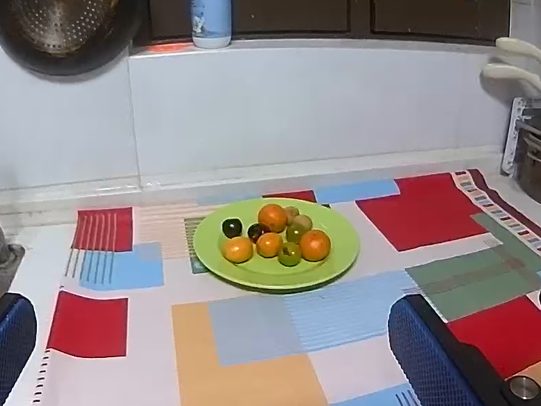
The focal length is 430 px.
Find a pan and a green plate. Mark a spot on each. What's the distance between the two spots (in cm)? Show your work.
Pan: at (68, 18), depth: about 51.8 cm
Green plate: at (261, 273), depth: about 51.3 cm
Difference across the image: about 41.3 cm
Depth difference = 51.8 - 51.3 = 0.5 cm
Total distance = sqrt(difference across the image^2 + depth difference^2) = sqrt(41.3^2 + 0.5^2) = 41.3 cm
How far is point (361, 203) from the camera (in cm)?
67.0
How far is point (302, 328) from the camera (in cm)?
42.7
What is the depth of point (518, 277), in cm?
45.4
